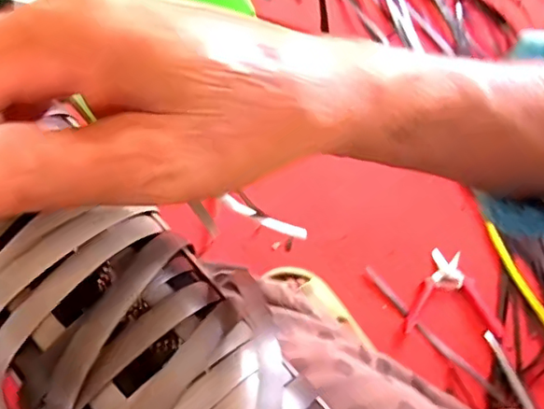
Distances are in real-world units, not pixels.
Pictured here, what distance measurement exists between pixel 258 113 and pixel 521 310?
83.0 centimetres

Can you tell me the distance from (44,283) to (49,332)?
0.052 ft

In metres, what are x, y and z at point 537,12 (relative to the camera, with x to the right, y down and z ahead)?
(0.505, -0.365, 1.079)

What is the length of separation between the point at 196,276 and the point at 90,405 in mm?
52

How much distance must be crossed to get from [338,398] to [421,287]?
0.466m

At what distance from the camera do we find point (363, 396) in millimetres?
442

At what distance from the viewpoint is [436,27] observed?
1067 millimetres

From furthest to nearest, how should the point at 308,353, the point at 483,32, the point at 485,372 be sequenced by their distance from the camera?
the point at 483,32 > the point at 485,372 > the point at 308,353

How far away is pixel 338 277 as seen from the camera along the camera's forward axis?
35.82 inches

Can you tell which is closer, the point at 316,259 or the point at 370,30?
the point at 316,259

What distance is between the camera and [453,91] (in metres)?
0.180

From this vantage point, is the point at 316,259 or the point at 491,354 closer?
the point at 491,354

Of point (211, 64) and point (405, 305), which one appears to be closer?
point (211, 64)

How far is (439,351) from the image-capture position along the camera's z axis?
2.785 feet

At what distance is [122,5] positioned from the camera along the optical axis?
0.440 ft

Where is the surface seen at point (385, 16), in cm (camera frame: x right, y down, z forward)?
(21.3, -35.1, 106.7)

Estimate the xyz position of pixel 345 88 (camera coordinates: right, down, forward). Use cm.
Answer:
(2.0, -3.2, 15.5)

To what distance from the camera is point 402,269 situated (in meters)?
0.904

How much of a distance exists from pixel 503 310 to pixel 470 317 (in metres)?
0.052

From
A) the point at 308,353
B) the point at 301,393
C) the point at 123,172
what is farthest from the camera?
the point at 308,353

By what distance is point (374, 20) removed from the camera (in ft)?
3.504

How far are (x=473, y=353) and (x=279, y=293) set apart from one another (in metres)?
0.466

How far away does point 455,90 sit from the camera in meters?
0.181
